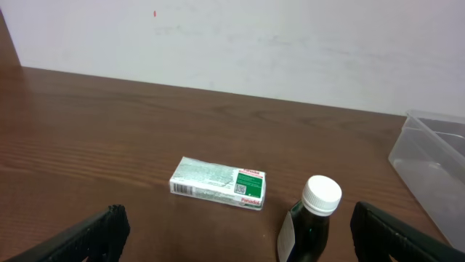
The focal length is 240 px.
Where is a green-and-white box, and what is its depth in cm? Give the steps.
Position in the image: (213, 182)
Edge pixels: (173, 174), (264, 191)
Size in the image = √((264 - 173)² + (191 - 174)²) = 93 px
Actual size ≈ 12.2 cm
Distance = focal length × actual size / size in the image = 240 × 12.2 / 93 = 31.5 cm
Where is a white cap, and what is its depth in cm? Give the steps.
Position in the image: (322, 193)
Edge pixels: (313, 212), (330, 178)
Size in the image = √((330 - 313)² + (212 - 178)²) = 38 px
Actual size ≈ 3.3 cm
Distance = focal length × actual size / size in the image = 240 × 3.3 / 38 = 20.8 cm
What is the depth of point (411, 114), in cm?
39.9
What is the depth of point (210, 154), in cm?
39.7
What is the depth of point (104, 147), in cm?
38.2
